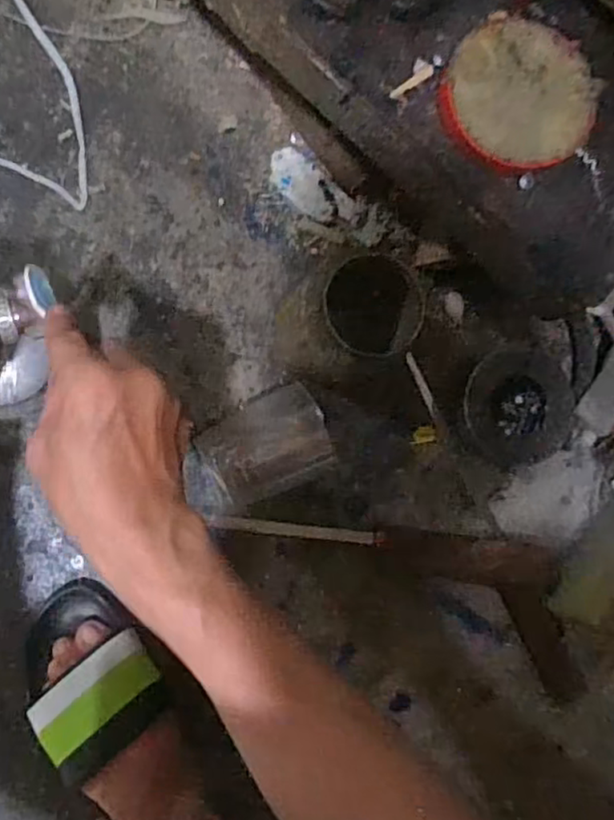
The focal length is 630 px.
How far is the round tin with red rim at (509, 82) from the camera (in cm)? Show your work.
Opposite edges: (449, 59), (588, 139)
Real span ~ 10.7 cm
Span in the image = sqrt((588 - 449)**2 + (139 - 59)**2) = 160 px
Depth = focal length * real span / span in the image = 630 * 10.7 / 160 = 42.1 cm
